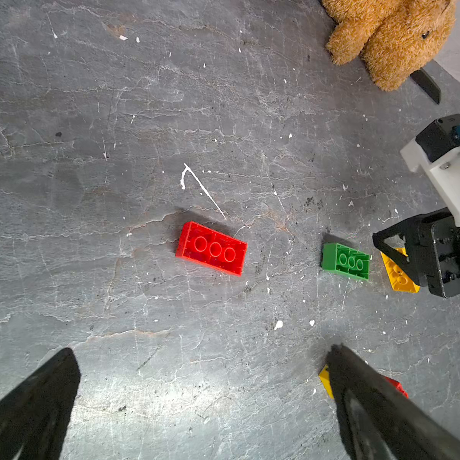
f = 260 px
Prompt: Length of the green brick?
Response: Roughly 2.5 inches

